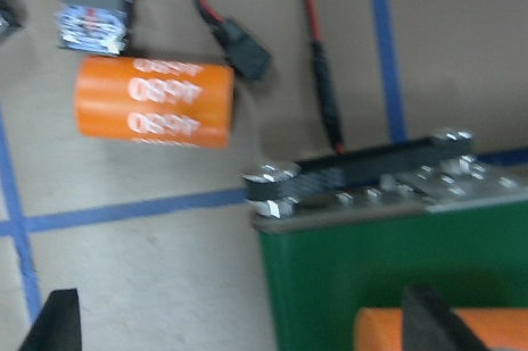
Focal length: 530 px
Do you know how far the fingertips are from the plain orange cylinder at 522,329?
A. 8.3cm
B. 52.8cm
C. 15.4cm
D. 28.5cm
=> C.
